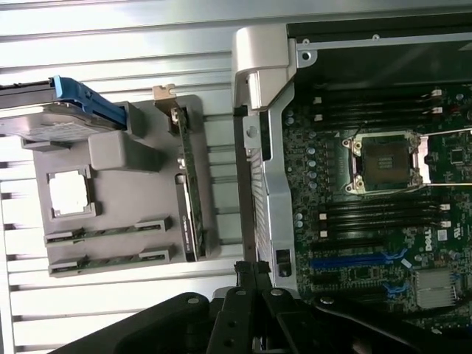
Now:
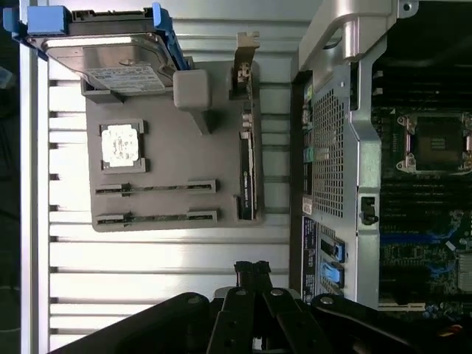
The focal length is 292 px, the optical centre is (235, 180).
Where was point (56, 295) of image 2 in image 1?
[21, 344]
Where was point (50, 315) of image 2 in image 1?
out of view
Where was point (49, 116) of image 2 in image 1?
[0, 167]
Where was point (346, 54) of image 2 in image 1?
[253, 106]
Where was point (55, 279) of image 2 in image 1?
[19, 328]
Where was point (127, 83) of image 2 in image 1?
[64, 135]
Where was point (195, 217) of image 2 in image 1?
[147, 257]
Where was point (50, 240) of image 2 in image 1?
[11, 290]
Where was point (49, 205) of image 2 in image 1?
[7, 255]
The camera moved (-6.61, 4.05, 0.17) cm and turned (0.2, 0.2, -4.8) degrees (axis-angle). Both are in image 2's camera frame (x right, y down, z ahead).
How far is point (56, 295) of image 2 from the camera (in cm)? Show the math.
Match in image 1: (21, 344)
Lens distortion: small
Corrected for the turn = (21, 344) rotated by (-0.2, -0.2, 4.8) degrees = (6, 327)
Parallax in x = 6 - 56 = -50 px
Pixels from centre = 6 - 235 = -229 px
Depth = (focal length * move right - pixels from centre * move ahead) / parallax = (292 * (-6.61) - (-229) * 0.17) / (-50) = (-1930.12 - (-38.93)) / (-50) = -1891.19 / (-50) = 37.8 cm
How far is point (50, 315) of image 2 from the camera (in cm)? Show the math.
Match in image 1: out of view, so can't triangulate
Estimated depth ≈ 37.2 cm
